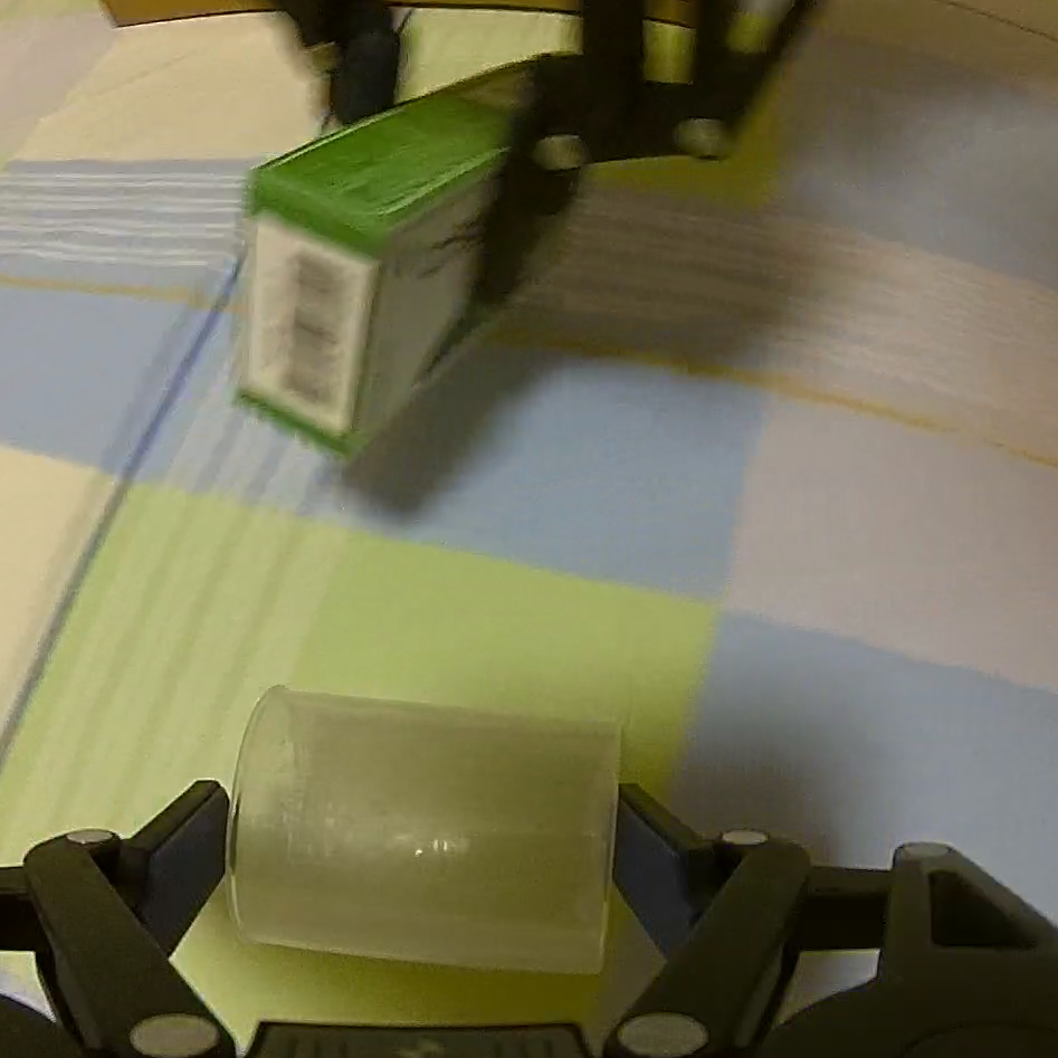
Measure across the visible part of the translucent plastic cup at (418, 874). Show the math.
Real span: about 4.9 cm
Opposite edges: (408, 965), (437, 706)
Span in the image = sqrt((437 - 408)^2 + (965 - 706)^2) = 261 px
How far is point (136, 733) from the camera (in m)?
0.207
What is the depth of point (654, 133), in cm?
12.9
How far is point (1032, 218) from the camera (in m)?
0.218
